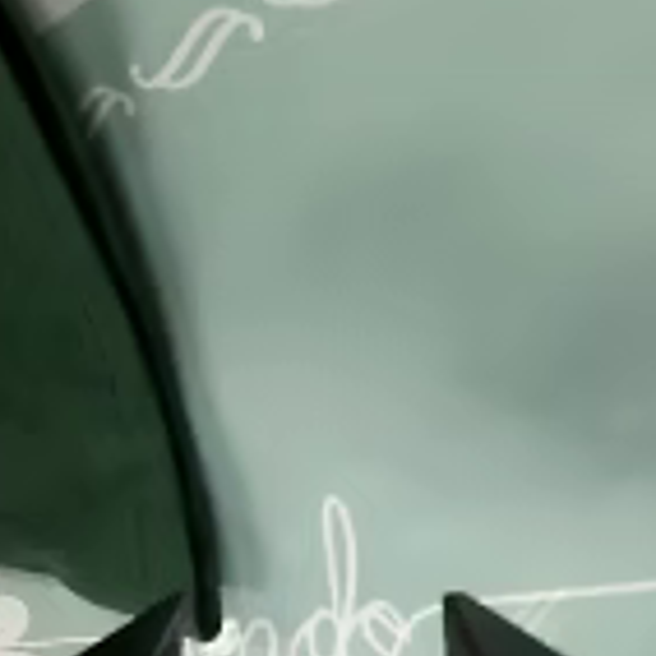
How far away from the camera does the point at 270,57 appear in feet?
0.654

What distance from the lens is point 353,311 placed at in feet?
0.681

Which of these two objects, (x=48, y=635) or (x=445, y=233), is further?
(x=48, y=635)

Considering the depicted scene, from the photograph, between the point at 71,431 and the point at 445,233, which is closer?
the point at 445,233

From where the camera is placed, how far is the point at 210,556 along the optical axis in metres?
0.257

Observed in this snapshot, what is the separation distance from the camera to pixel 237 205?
21.5 centimetres

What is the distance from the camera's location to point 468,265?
191 millimetres

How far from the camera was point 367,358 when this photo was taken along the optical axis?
210 millimetres

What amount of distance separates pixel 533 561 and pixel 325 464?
0.159ft

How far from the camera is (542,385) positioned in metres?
0.190

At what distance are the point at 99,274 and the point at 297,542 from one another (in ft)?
0.248

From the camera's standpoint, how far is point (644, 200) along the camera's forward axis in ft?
0.563

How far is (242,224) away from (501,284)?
0.057m

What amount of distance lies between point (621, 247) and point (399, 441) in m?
0.062

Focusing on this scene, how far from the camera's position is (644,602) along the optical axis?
19.4cm

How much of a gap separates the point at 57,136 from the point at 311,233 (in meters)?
0.067

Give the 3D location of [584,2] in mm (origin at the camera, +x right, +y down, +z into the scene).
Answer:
(39, -49, 167)

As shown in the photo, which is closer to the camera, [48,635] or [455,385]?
[455,385]

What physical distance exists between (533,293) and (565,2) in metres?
0.047

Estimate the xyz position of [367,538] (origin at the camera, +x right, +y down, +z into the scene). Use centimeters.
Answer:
(0.9, 4.6, 22.9)

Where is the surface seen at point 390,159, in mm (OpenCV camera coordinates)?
(11, -30, 192)
